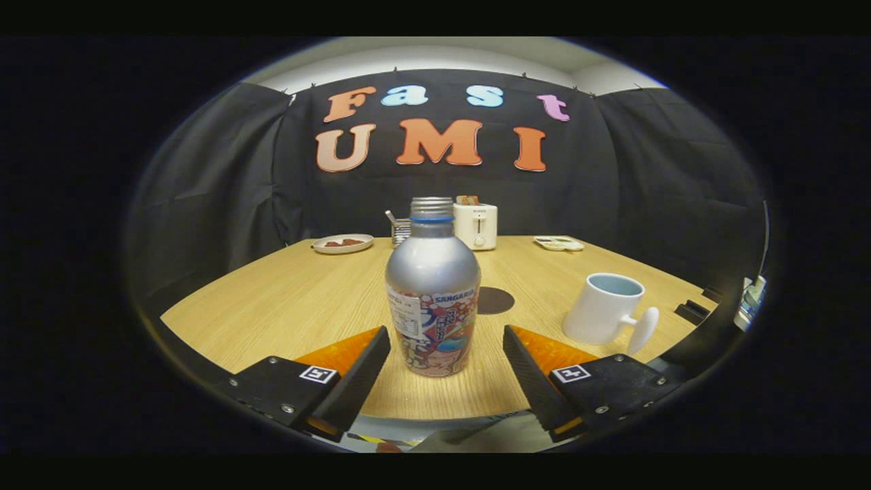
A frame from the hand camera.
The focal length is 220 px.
the bottle at <433, 271> real width: 6.0 cm
closest between the bottle at <433, 271> and the plate at <340, 249>: The bottle
